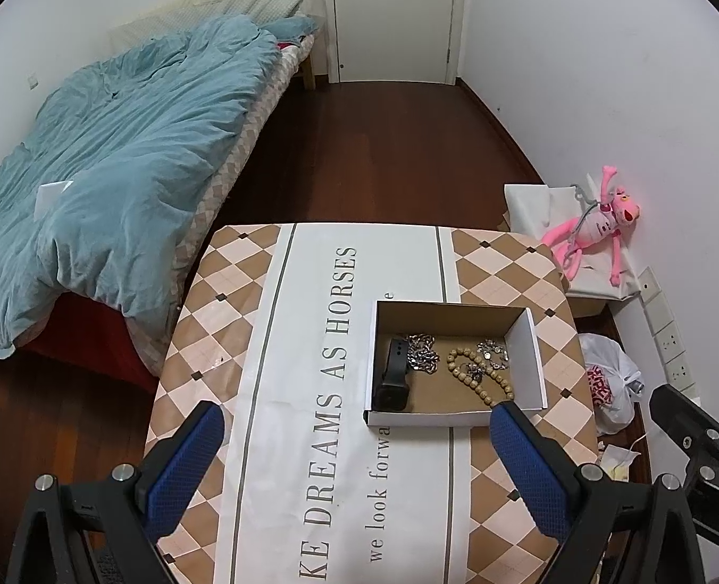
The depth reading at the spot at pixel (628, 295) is 71.2 cm.
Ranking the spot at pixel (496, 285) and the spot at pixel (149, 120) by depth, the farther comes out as the spot at pixel (149, 120).
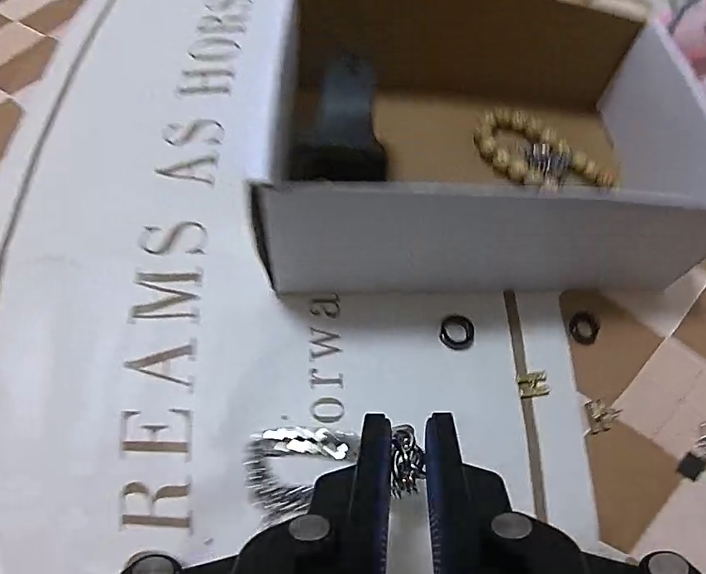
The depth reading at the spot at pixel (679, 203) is 14.3 cm.
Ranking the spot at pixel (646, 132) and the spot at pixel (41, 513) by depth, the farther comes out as the spot at pixel (646, 132).
